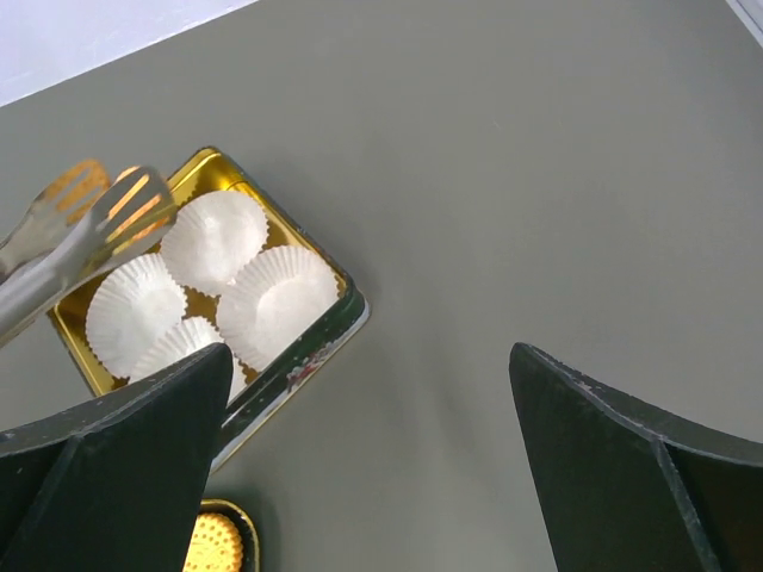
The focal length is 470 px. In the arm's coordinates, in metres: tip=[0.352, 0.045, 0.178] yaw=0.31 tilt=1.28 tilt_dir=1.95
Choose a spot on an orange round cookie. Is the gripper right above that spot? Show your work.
Orange round cookie: pixel (216, 551)
Where the gripper would land: (436, 419)
Offset right in the image ≈ -0.137 m
Offset up in the image ≈ -0.077 m
Image right, in the arm's axes = (cos(yaw), sin(yaw)) = (cos(0.31), sin(0.31)) = (0.952, 0.305)
Image up, in the arm's axes = (-sin(yaw), cos(yaw)) = (-0.305, 0.952)
Move = offset right × image right + offset up × image up = -0.137 × (0.952, 0.305) + (-0.077) × (-0.305, 0.952) = (-0.107, -0.115) m
Goal = tip + move = (0.352, 0.045) + (-0.107, -0.115) = (0.245, -0.070) m
Distance to move = √((-0.107)² + (-0.115)²) = 0.157 m
Lined up (within 0.02 m)? 0.157 ≥ 0.02, so no
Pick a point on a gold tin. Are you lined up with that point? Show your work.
Gold tin: pixel (210, 172)
Where the gripper would land: (436, 419)
Offset right in the image ≈ -0.160 m
Offset up in the image ≈ 0.186 m
Image right, in the arm's axes = (cos(yaw), sin(yaw)) = (cos(0.31), sin(0.31)) = (0.952, 0.305)
Image up, in the arm's axes = (-sin(yaw), cos(yaw)) = (-0.305, 0.952)
Move = offset right × image right + offset up × image up = -0.160 × (0.952, 0.305) + 0.186 × (-0.305, 0.952) = (-0.209, 0.128) m
Goal = tip + move = (0.352, 0.045) + (-0.209, 0.128) = (0.143, 0.173) m
Distance to move = √((-0.209)² + 0.128²) = 0.245 m
Lined up (within 0.02 m)? 0.245 ≥ 0.02, so no
